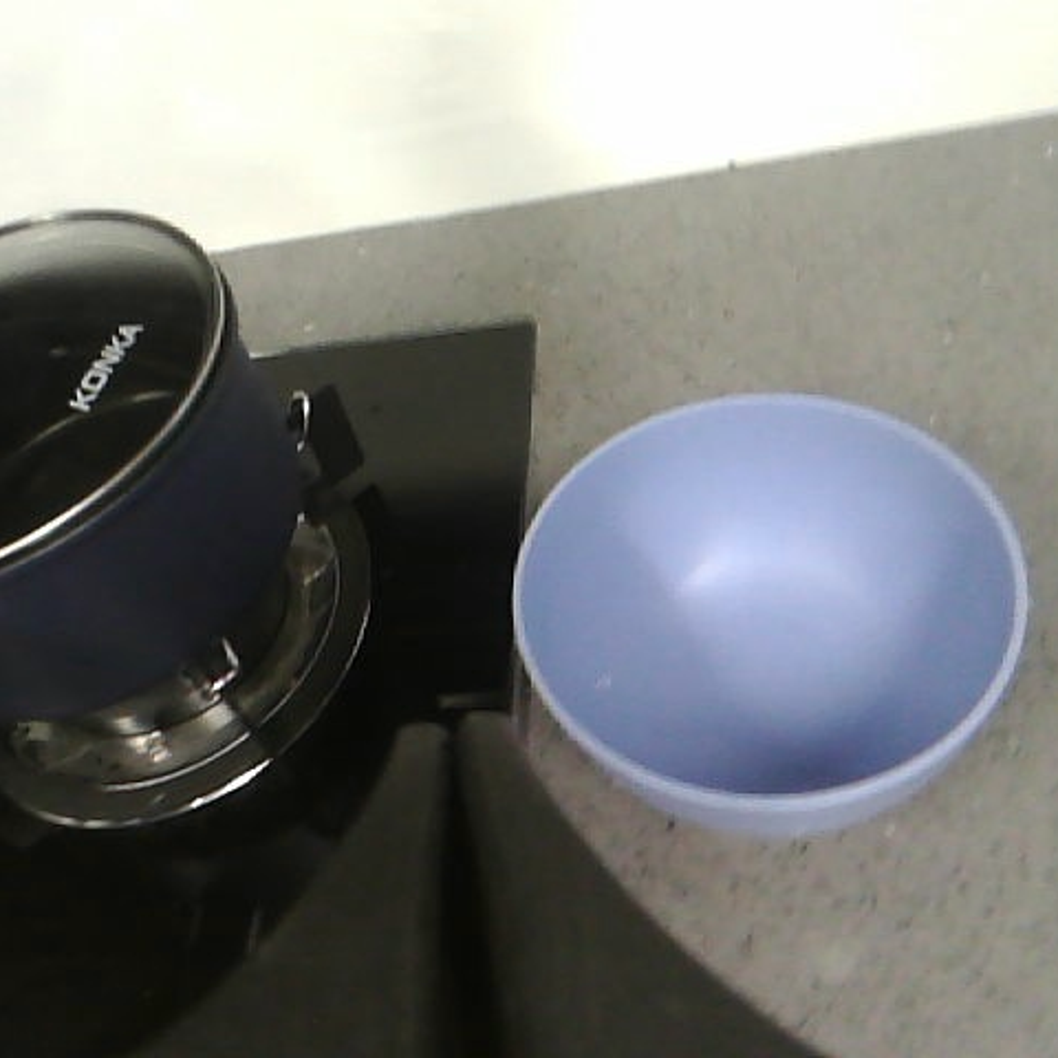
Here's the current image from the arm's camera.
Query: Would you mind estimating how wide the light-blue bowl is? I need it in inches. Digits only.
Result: 5.9
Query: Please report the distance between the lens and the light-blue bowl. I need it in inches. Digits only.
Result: 15.6
